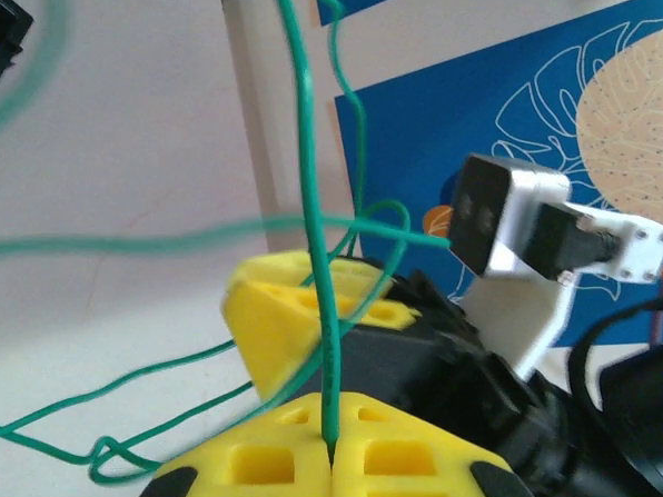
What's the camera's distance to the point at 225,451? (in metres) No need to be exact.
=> The camera is separated from the point at 225,451 by 0.07 metres.
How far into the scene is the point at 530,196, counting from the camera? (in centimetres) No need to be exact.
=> The z-distance from the camera to the point at 530,196 is 15 centimetres.
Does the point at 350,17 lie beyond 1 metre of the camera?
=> No
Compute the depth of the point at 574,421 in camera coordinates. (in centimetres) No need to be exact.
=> From the viewpoint of this photo, the point at 574,421 is 18 centimetres away.
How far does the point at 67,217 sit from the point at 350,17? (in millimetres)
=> The distance from the point at 350,17 to the point at 67,217 is 496 millimetres.
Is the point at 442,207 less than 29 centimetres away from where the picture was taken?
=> No
